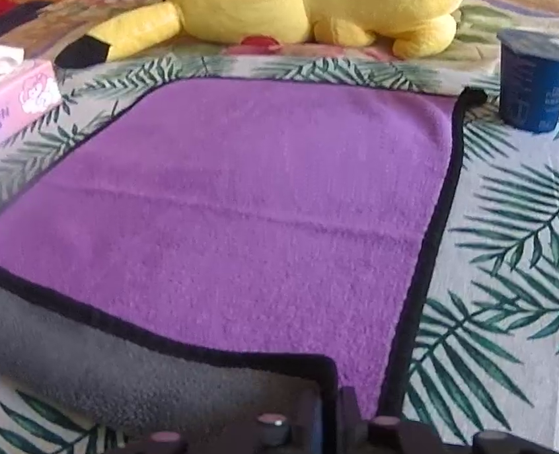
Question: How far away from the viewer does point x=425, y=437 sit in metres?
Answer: ~0.082 m

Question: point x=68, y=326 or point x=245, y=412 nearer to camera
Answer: point x=245, y=412

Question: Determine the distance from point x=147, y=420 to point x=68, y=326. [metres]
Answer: ~0.061 m

